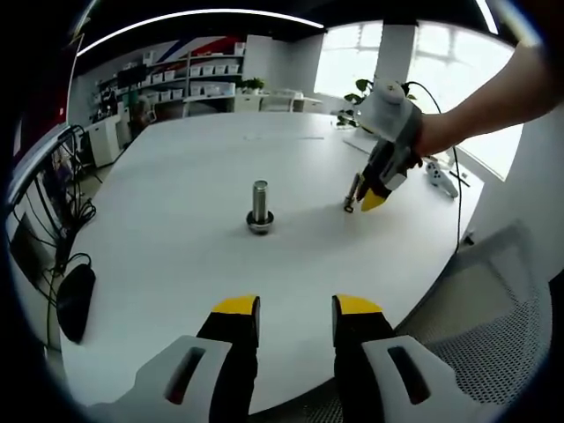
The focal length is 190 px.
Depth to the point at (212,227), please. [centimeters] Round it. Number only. 24
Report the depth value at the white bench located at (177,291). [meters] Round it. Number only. 0.16
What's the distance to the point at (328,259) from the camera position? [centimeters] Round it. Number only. 23
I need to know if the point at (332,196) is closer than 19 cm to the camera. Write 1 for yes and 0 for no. 0
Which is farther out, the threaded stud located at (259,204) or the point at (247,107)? point at (247,107)
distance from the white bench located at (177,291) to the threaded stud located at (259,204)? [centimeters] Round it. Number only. 14
